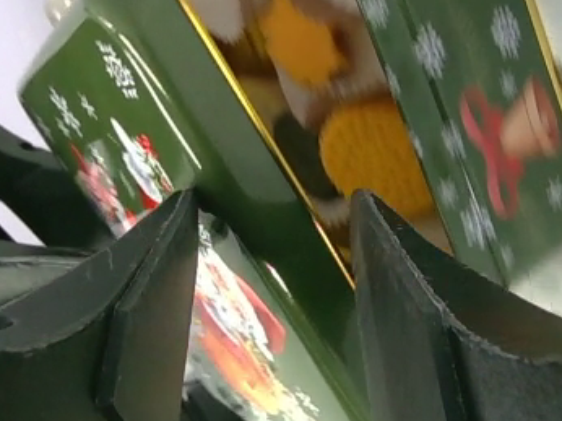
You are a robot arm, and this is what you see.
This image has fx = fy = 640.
Input: Would the gripper have to move left or right to meet the cookie tin at (462,4)? Tell me briefly.
Output: To center on the cookie tin at (462,4), the arm must translate right.
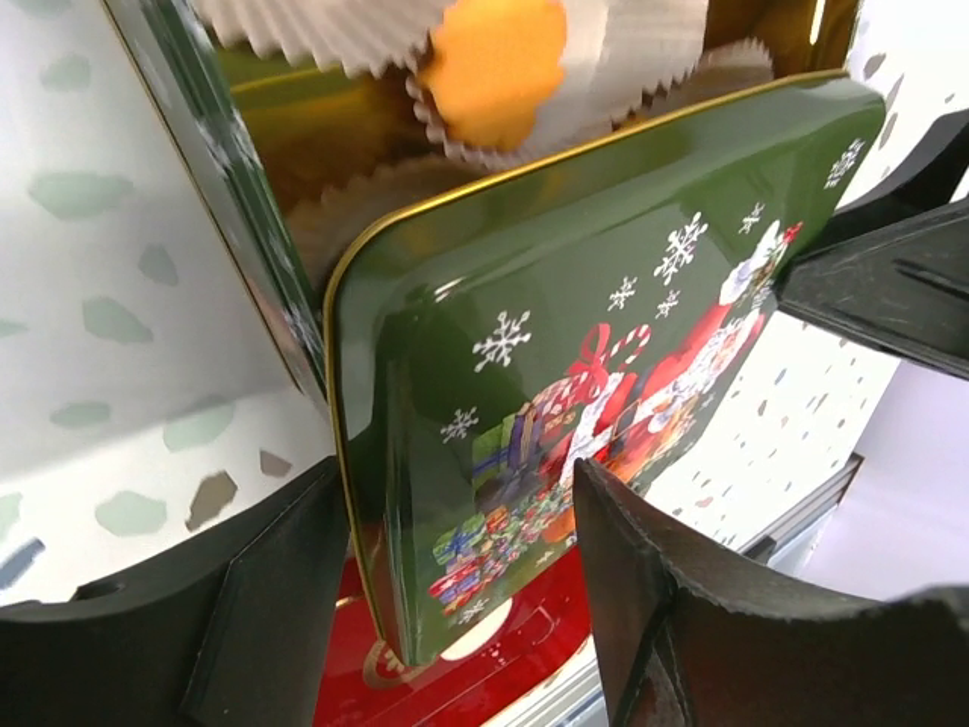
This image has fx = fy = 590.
Input: Would the gripper have to move left or right to meet the green lid at (606,349)? Tell me briefly.
Output: To center on the green lid at (606,349), the arm must translate right.
